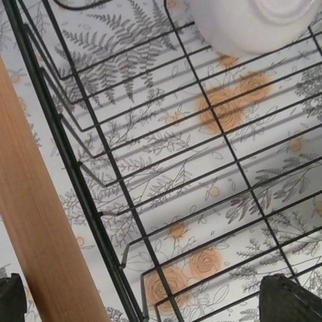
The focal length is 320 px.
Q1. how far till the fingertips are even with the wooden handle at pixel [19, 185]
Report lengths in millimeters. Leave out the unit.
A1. 16

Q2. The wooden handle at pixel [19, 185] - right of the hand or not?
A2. no

